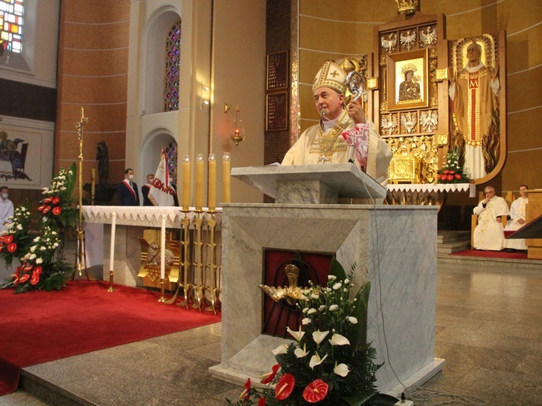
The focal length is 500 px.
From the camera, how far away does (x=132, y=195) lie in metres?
9.41

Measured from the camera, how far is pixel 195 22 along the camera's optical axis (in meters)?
10.8

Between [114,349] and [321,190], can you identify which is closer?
[321,190]

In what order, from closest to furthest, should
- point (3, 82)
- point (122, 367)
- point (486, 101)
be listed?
point (122, 367) → point (486, 101) → point (3, 82)

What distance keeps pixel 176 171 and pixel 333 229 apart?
910 centimetres

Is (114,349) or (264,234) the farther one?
(114,349)

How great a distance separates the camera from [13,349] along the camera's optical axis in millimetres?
3309

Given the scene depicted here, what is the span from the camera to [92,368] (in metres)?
2.93

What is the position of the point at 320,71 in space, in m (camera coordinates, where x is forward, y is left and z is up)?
(3.15, -0.31, 0.82)

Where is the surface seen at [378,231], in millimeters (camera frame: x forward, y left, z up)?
(2332, -497, -133)

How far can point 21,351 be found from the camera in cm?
328

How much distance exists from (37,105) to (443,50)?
34.4 feet

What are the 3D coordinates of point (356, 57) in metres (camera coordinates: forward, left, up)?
(12.33, -2.10, 3.56)

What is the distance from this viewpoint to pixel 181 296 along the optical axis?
539 cm

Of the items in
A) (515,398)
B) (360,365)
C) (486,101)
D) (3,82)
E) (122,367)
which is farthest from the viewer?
(3,82)

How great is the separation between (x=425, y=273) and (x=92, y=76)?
1335cm

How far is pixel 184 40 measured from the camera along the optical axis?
1099cm

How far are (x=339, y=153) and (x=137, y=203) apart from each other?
7206 millimetres

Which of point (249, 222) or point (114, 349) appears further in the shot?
point (114, 349)

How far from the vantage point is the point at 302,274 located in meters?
2.56

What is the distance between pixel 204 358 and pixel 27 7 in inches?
541

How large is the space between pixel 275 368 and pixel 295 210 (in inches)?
30.6

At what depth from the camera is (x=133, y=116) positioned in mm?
11991
